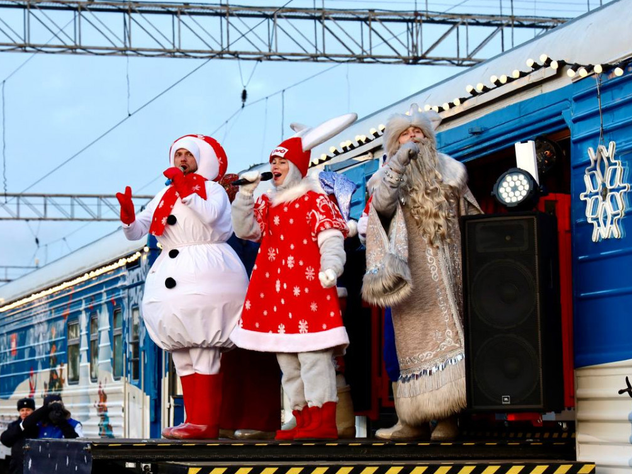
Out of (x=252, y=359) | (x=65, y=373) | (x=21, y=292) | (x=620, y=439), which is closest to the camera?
(x=620, y=439)

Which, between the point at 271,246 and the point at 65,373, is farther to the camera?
the point at 65,373

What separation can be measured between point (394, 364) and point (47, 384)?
989 cm

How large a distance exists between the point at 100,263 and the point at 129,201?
6.61 m

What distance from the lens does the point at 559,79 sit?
5606 millimetres

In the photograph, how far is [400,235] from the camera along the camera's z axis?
18.7ft

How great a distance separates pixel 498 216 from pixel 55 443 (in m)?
2.67

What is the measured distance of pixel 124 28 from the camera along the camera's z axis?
789 inches

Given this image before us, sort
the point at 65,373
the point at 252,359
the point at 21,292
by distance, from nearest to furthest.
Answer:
the point at 252,359
the point at 65,373
the point at 21,292

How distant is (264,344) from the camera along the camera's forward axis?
589cm

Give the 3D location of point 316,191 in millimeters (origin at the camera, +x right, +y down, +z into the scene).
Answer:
(2, -246, 6198)

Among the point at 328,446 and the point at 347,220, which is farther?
the point at 347,220

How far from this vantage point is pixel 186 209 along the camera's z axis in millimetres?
6511

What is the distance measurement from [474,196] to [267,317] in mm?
1583

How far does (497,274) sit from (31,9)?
16131 mm

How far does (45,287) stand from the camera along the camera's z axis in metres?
15.5

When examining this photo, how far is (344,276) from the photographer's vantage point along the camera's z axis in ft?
23.2

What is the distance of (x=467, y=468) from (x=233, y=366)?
242 centimetres

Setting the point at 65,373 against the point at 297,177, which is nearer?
the point at 297,177

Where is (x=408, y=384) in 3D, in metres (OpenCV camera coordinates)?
(0.46, 0.73, 5.70)

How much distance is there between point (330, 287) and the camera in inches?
230

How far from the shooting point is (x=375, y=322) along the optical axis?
6866 millimetres

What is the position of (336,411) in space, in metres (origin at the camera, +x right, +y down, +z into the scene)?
(0.12, 1.01, 6.72)
